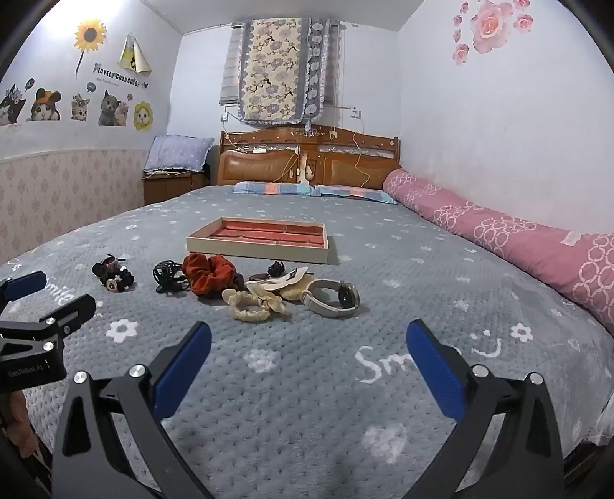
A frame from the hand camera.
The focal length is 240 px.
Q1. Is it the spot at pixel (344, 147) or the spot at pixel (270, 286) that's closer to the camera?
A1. The spot at pixel (270, 286)

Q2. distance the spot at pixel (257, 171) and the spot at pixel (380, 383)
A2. Around 211.5 cm

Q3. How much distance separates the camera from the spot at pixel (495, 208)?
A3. Around 88.4 cm

